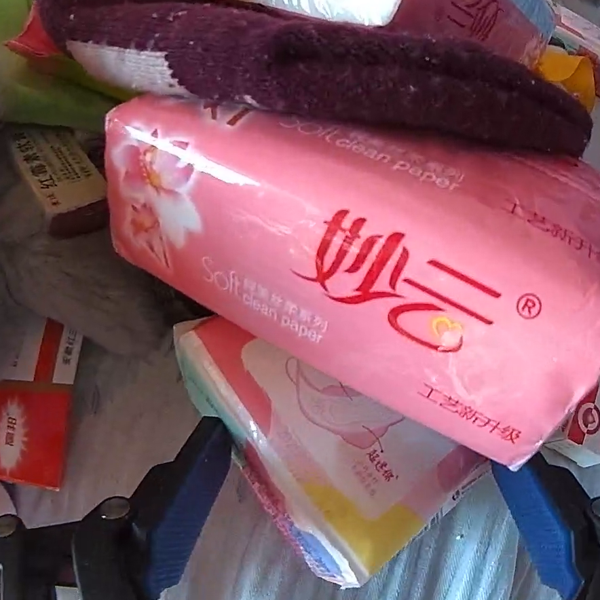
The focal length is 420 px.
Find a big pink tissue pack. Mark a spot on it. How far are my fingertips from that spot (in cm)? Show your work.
Where the fingertips would meet: pixel (355, 422), depth ≈ 13.1 cm
Big pink tissue pack: pixel (359, 276), depth ≈ 6.8 cm
Forward = object depth - fingertip depth = 6.8 - 13.1 = -6.3 cm
Right of the fingertips ≈ 0.1 cm
Down from the fingertips ≈ -4.1 cm
Distance = √(forward² + right² + down²) = √((-6.3)² + 0.1² + (-4.1)²) = 7.5 cm
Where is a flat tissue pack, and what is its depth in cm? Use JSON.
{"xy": [351, 465], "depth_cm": 9.3}
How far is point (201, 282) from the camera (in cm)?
9.0
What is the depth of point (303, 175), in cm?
6.5
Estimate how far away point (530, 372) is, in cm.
6.3
